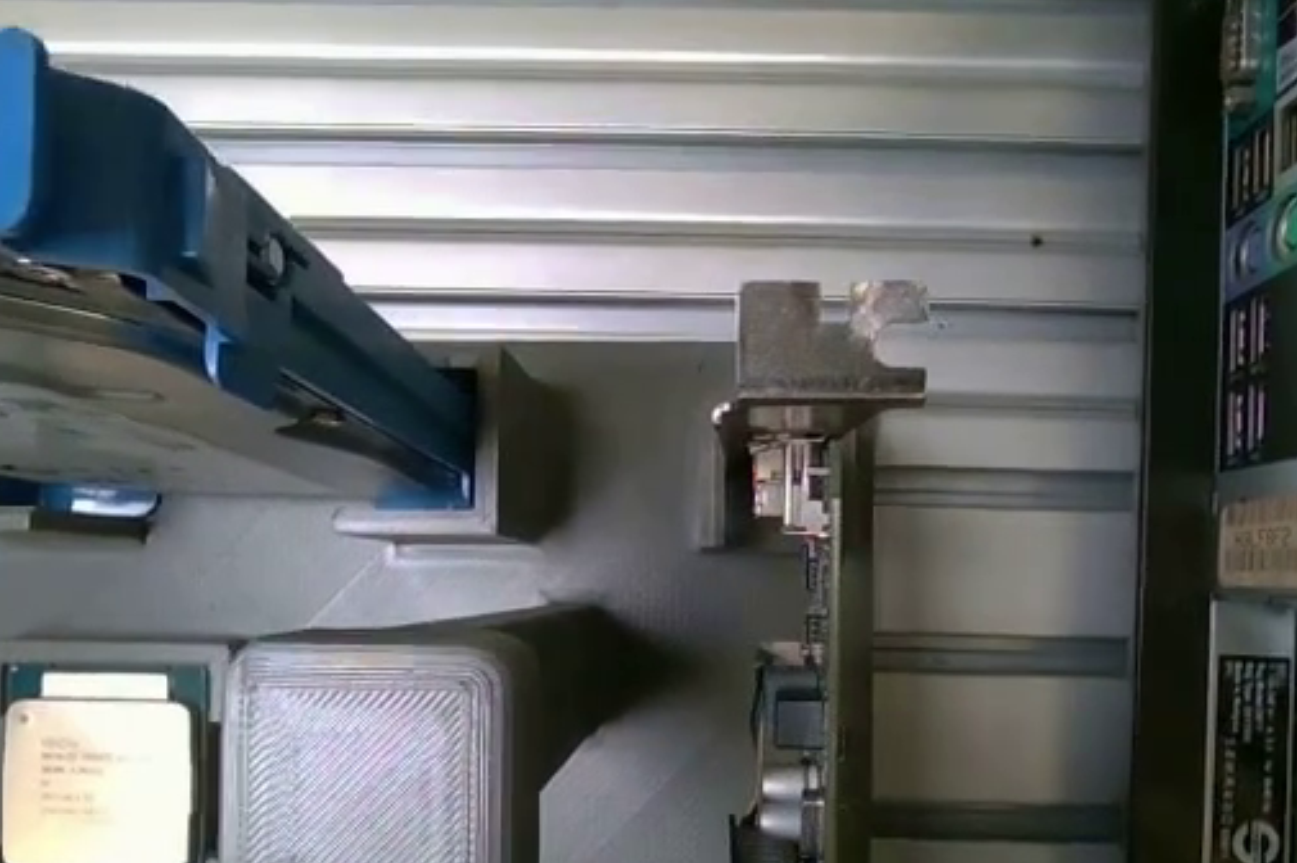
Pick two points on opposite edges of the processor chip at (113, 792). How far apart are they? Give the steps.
Real size ≈ 4.1 cm
Opposite edges: (3, 792), (191, 792)
Size in the image = 191 - 3 = 188 px
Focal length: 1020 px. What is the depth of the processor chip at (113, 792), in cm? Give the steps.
Depth = focal length * real size / size in the image = 1020 * 4.1 / 188 = 22.2 cm
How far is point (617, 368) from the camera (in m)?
0.233
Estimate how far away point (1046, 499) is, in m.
0.234
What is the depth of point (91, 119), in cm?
7.6
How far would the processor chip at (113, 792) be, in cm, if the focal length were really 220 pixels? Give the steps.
Depth = focal length * real size / size in the image = 220 * 4.1 / 188 = 4.8 cm
